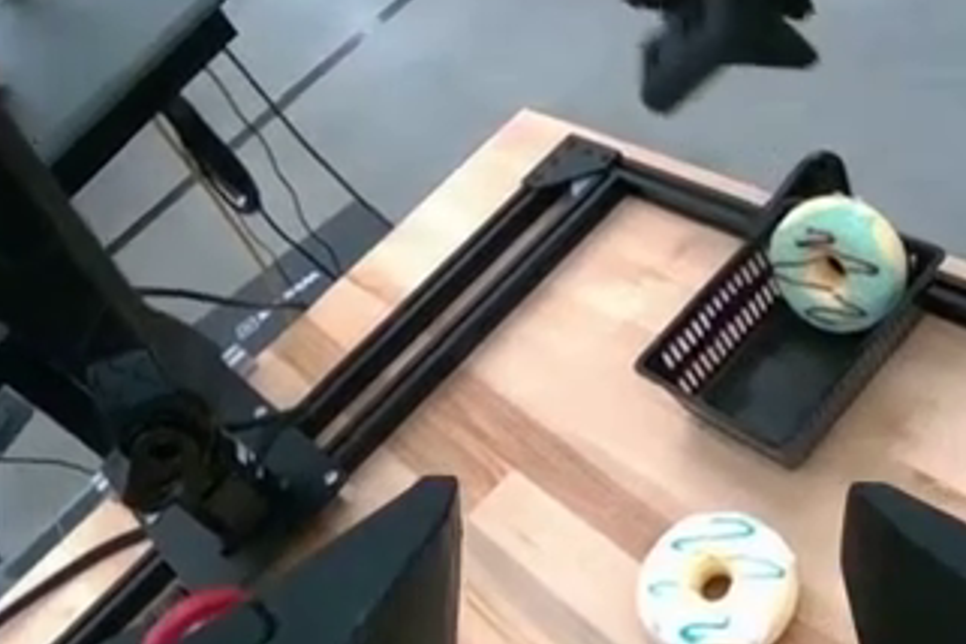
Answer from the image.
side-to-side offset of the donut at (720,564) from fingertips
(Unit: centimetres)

7.2 cm right

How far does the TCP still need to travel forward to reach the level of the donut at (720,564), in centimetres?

35.3 cm

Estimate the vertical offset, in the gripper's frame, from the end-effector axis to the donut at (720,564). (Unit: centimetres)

23.1 cm down

